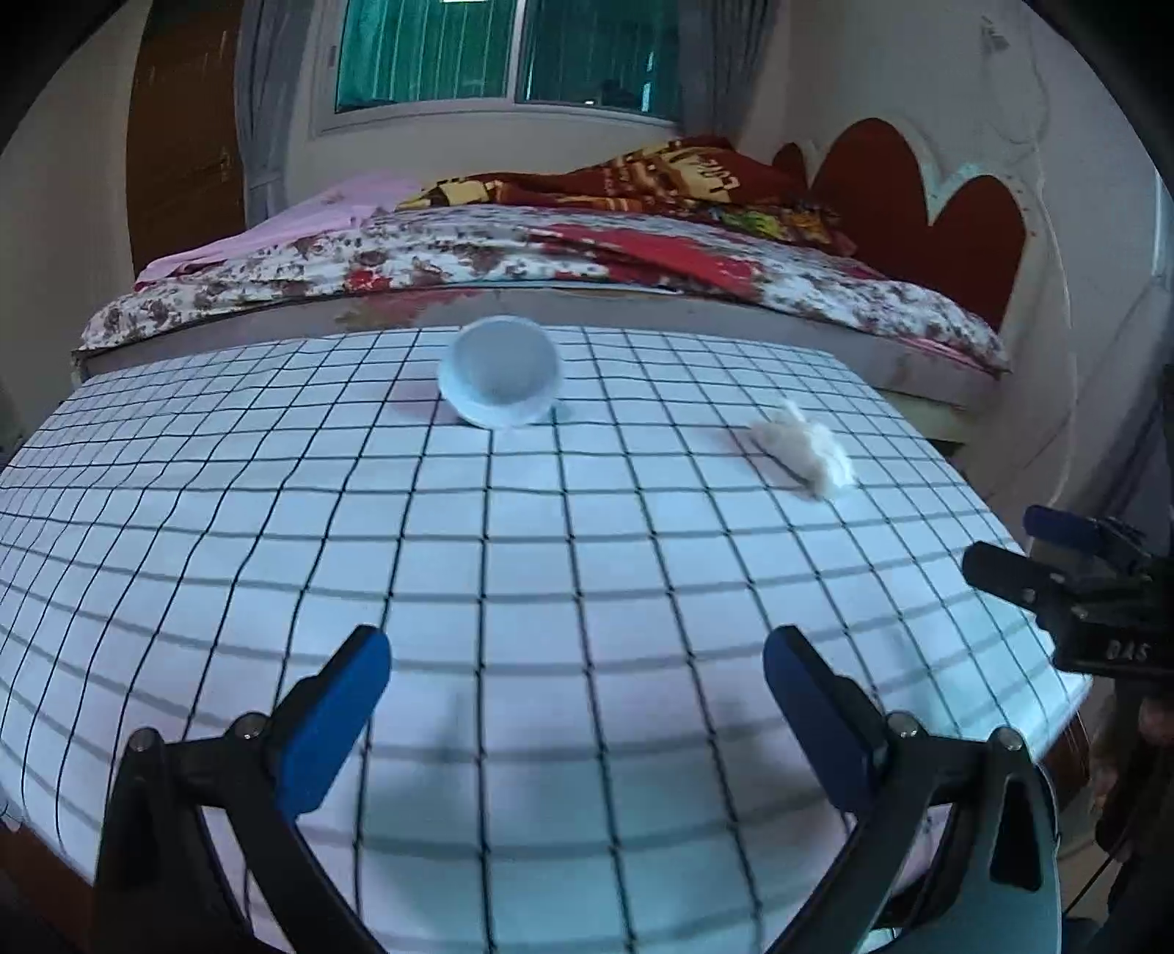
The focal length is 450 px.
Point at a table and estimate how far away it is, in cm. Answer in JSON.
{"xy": [514, 588], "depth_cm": 20.8}
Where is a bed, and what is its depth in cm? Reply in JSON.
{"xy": [551, 257], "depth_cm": 49.8}
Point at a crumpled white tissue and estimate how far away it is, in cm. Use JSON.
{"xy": [806, 448], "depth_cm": 27.4}
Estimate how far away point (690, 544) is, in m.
0.239
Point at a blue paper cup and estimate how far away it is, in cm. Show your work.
Pixel: (501, 382)
Opposite edges: (436, 373), (563, 373)
Span in the image = 563 − 436 = 127 px
Real span ≈ 8.7 cm
Distance = focal length × real span / span in the image = 450 × 8.7 / 127 = 30.8 cm
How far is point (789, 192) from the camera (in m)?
1.082
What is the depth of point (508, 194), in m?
1.059
